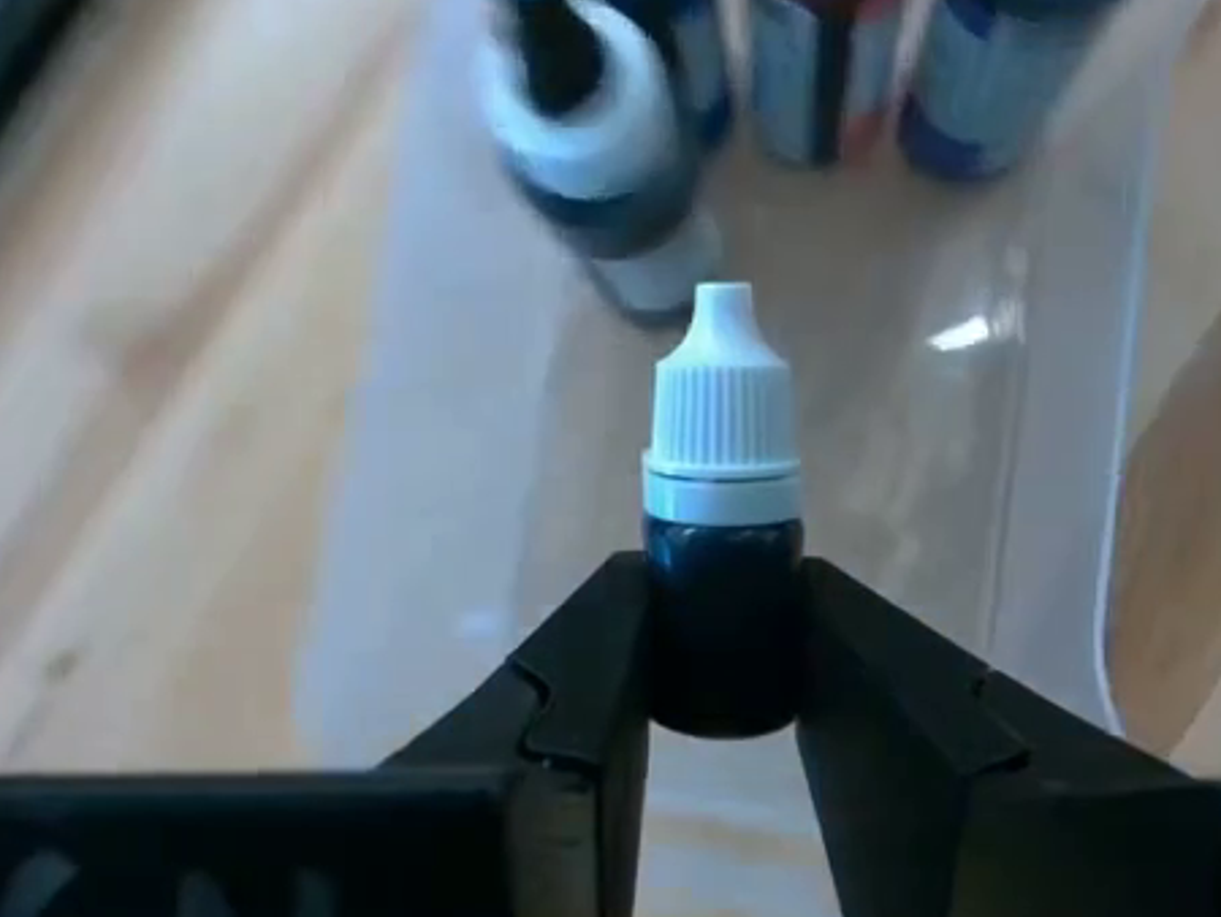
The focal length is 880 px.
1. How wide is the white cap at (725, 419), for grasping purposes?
15 millimetres
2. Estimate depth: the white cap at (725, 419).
93 millimetres
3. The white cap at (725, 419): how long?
27 millimetres
